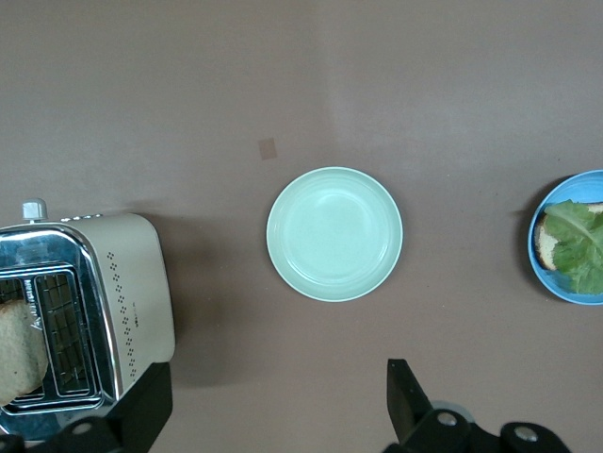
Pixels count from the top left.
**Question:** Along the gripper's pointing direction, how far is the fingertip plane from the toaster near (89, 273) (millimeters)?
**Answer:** 225 mm.

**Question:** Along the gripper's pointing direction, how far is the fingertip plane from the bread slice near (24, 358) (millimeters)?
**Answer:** 229 mm.

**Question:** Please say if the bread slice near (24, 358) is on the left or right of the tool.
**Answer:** Left.

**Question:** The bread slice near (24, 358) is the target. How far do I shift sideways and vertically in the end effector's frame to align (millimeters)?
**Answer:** It's 301 mm left and 99 mm down.

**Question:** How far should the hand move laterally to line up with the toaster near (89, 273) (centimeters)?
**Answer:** Probably 22.1 cm left.

